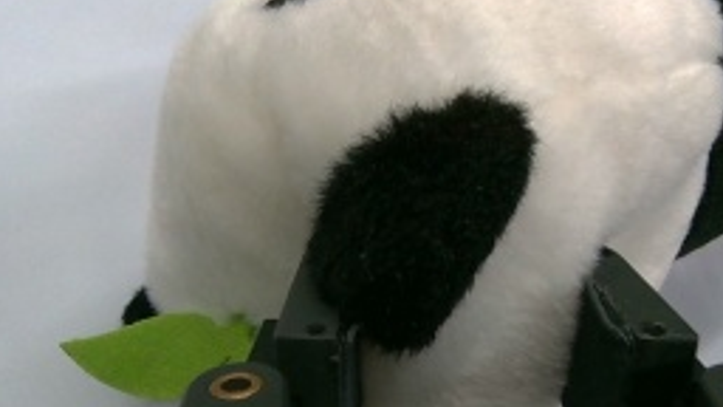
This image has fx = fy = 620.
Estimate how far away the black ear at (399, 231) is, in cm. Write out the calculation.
Actual size ≈ 3.6 cm
Opposite edges: (346, 318), (484, 94)
Size in pixels = √((484 - 346)² + (318 - 94)²) = 263 px
Distance from the camera = focal length × actual size / size in pixels = 620 × 3.6 / 263 = 8.5 cm
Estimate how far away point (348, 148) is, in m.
0.101
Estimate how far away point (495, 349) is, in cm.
9.0
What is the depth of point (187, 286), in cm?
13.8
